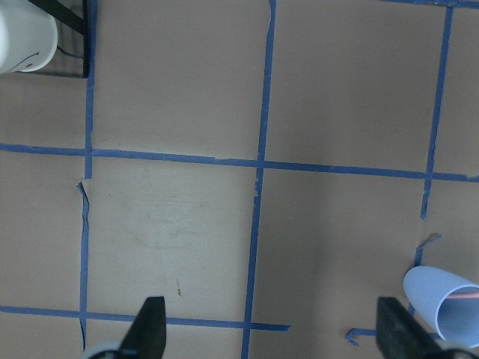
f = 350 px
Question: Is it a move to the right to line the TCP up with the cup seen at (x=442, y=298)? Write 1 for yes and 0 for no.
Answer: 1

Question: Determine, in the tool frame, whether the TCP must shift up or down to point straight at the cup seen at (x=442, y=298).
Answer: down

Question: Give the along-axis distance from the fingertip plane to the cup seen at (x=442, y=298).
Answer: 23.4 centimetres

